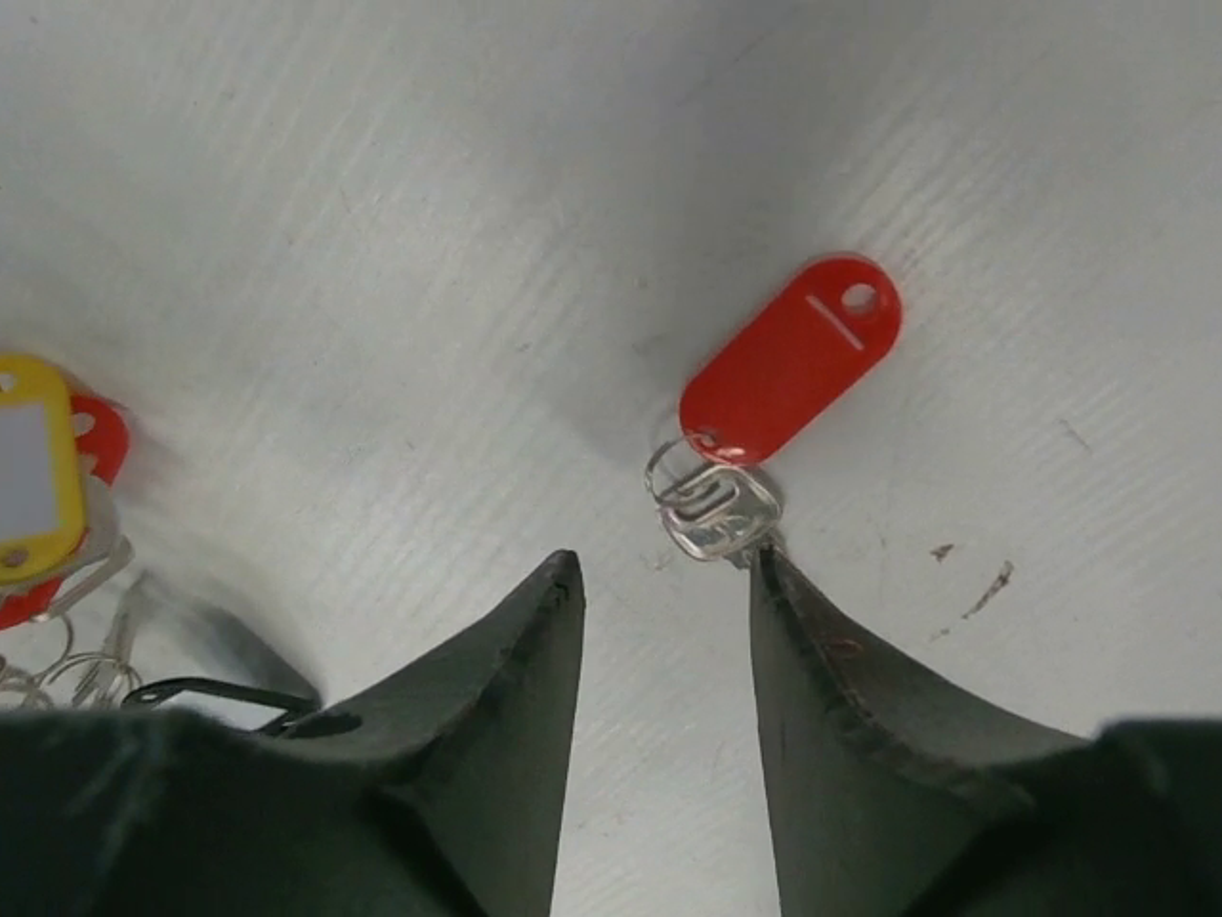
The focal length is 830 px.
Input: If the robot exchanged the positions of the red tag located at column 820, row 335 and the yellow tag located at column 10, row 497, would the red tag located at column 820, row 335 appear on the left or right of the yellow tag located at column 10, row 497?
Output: left
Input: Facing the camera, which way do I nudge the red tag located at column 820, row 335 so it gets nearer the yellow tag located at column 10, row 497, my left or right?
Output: right
